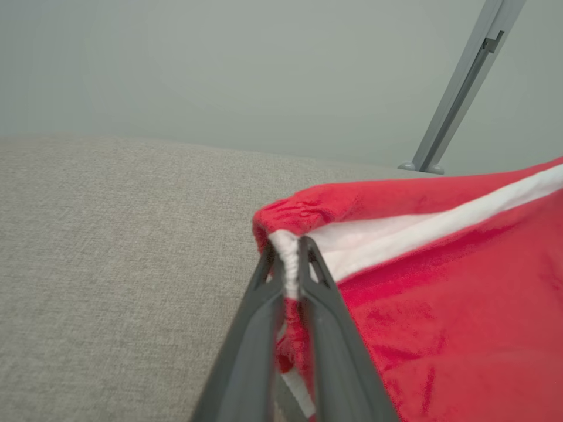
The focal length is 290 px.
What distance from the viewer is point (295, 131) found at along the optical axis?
580mm

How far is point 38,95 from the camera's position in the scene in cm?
54.0

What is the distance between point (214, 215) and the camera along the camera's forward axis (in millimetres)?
216

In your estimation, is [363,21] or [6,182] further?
[363,21]

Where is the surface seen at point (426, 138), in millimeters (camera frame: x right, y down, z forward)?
(302, -151, 591)

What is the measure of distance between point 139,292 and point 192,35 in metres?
0.47

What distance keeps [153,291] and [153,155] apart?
17.3 cm

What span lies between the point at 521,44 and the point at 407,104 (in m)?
0.21

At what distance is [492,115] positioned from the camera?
558 millimetres

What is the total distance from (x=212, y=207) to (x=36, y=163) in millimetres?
161

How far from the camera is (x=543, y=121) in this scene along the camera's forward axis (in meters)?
0.56

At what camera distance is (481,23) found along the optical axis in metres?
0.46

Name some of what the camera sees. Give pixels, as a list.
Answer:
- gathered waistband (290, 265)

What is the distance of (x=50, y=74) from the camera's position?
51.7 centimetres

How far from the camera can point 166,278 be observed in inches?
6.57

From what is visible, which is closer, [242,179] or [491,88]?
[242,179]

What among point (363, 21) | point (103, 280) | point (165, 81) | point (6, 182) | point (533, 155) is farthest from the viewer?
point (533, 155)

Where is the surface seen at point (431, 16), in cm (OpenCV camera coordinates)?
(24.1, -31.5, 45.5)
